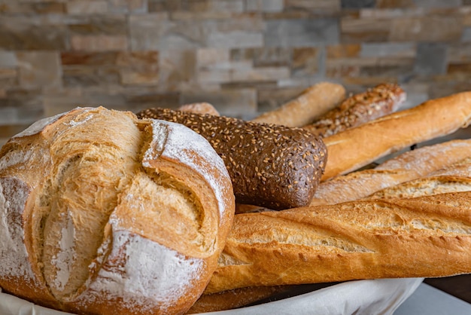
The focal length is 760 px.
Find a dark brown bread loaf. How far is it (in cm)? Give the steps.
Pixel: (259, 157)
Edge pixels: (144, 110), (317, 184)
Apparent span = √((317 − 144)² + (184 − 110)²) = 188 px
Actual span ≈ 20.0 cm
Distance from the camera = focal length × actual span / apparent span = 760 × 20.0 / 188 = 80.9 cm
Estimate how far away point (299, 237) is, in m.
0.726
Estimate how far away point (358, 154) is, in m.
0.934
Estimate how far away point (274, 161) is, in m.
0.798
